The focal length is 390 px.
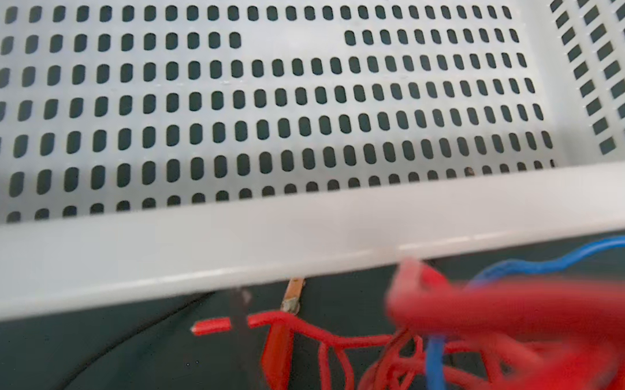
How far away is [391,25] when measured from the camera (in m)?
0.21

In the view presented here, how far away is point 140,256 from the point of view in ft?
0.22

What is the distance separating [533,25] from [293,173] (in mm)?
162

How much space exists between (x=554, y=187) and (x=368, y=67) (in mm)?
146

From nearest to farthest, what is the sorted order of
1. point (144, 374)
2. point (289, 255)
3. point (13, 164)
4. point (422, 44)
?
1. point (289, 255)
2. point (144, 374)
3. point (13, 164)
4. point (422, 44)

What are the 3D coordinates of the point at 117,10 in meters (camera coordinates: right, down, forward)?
(-0.089, -0.080, 0.213)

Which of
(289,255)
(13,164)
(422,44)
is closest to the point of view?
(289,255)

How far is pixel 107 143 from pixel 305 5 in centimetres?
11.5

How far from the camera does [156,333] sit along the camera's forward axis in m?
0.16

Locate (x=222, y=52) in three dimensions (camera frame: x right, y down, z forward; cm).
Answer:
(-4.1, -6.4, 20.5)

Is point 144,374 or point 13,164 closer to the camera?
point 144,374

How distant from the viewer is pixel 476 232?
67 millimetres

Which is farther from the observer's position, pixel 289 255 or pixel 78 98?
pixel 78 98

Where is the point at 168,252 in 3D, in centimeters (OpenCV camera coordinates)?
(-2.2, 0.9, 6.7)

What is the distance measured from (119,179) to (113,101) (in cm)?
3.4

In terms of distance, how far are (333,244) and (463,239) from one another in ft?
0.08

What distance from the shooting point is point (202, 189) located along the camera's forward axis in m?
0.18

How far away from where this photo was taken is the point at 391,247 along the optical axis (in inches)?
2.61

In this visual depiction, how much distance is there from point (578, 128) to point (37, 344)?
254mm

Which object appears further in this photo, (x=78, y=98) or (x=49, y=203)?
(x=78, y=98)

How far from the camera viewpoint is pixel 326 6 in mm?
217

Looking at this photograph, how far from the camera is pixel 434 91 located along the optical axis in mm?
201

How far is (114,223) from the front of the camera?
0.226 ft
